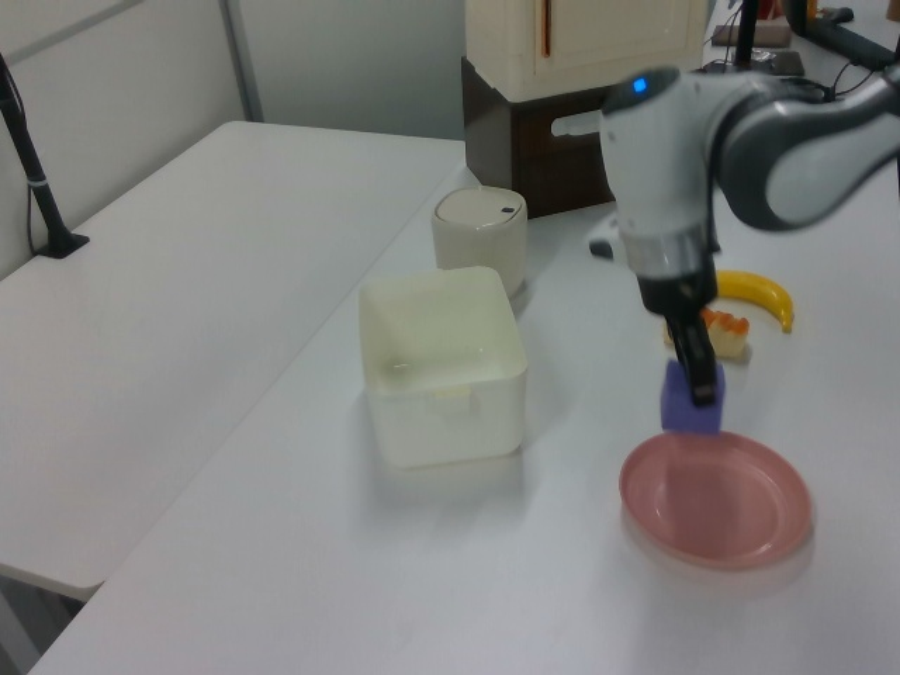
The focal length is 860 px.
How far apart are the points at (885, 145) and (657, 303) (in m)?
0.25
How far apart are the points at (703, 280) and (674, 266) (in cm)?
4.2
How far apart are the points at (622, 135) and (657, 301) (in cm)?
18.1
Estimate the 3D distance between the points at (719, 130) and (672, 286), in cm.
15.7
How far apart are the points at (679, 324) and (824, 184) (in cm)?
22.3
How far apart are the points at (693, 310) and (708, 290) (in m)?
0.02
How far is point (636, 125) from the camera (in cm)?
72.2
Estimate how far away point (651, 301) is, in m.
0.84
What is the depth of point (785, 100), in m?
0.70
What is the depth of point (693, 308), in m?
0.83
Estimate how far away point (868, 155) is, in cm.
66.4
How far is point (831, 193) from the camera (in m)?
0.67
